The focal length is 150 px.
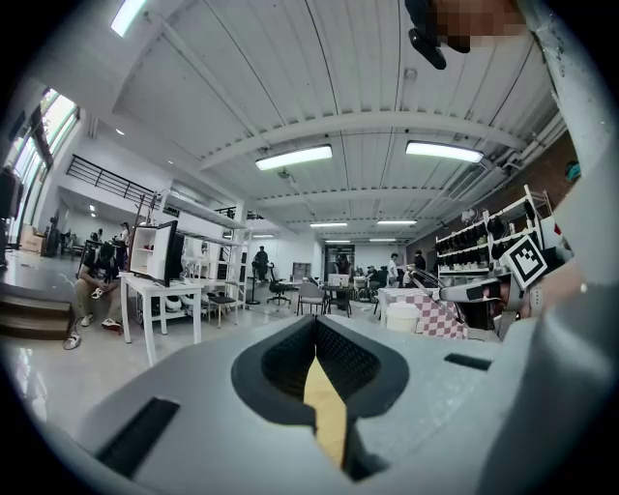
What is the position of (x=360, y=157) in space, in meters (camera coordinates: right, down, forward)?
(0.822, -1.507, 2.210)

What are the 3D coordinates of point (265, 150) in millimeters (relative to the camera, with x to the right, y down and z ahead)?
(-782, -1598, 2145)

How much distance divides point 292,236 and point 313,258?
1.09 meters

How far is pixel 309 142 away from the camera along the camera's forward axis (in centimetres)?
199.0

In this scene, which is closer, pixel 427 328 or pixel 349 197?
pixel 427 328

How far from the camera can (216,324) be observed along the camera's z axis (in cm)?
187.6

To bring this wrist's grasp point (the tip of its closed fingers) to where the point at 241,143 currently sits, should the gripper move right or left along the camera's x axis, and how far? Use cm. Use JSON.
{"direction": "left", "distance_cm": 111.5}

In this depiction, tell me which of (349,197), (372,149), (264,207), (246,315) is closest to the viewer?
(372,149)

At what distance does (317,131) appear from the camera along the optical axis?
1596 mm

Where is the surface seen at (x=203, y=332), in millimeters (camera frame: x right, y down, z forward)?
(-1475, 1186, 1546)

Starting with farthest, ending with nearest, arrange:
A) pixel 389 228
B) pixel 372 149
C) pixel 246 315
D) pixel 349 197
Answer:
pixel 389 228
pixel 349 197
pixel 246 315
pixel 372 149

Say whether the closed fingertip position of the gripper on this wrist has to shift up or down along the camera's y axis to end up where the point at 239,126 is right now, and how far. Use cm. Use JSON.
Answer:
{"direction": "up", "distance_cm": 176.4}

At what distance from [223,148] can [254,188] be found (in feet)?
4.49

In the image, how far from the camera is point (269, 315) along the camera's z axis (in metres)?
2.68

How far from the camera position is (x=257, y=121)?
1578 millimetres

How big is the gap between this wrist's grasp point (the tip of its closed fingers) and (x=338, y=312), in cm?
342.0

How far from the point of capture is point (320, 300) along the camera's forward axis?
2.42 metres

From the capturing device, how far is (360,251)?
5.15 m

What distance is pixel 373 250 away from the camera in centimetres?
508.0

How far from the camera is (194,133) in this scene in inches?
62.72

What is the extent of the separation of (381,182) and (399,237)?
2828 millimetres

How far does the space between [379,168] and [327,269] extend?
3.60 meters

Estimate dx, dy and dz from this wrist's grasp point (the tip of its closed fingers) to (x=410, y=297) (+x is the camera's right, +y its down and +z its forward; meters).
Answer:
(0.890, 0.423, 1.036)

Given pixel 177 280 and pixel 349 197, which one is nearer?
pixel 177 280

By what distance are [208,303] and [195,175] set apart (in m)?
2.34

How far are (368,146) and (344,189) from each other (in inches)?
54.12

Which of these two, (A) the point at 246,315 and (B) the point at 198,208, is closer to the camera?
(B) the point at 198,208
